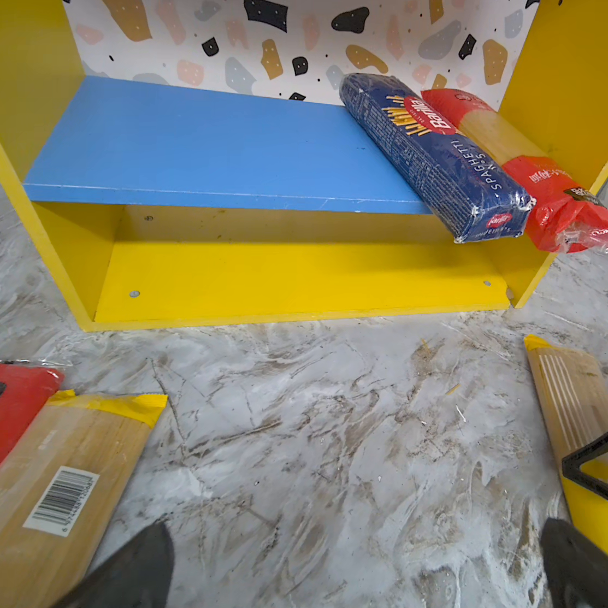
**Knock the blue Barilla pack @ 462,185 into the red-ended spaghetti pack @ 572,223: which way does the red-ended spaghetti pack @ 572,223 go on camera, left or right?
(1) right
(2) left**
1

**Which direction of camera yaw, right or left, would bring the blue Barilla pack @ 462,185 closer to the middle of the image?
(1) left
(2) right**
2

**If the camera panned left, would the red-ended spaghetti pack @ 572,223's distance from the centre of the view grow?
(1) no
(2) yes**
2

